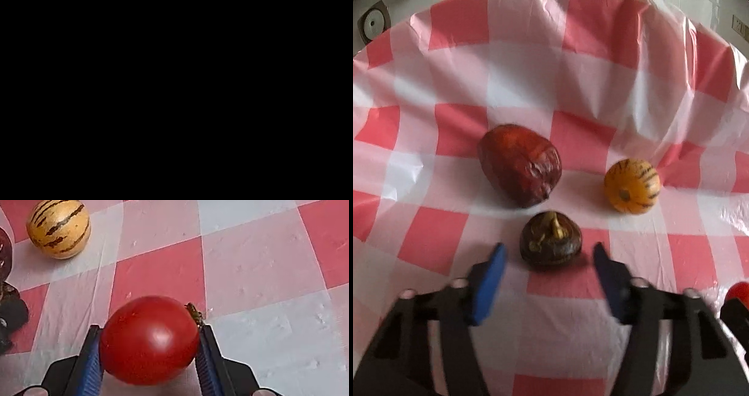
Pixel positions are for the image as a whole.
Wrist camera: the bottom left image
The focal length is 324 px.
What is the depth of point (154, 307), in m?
0.107
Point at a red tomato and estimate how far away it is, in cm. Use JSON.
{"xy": [150, 339], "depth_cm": 10.0}
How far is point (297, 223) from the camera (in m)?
0.154
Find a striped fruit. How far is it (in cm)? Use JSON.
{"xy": [59, 226], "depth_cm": 20.5}
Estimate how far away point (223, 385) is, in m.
0.079
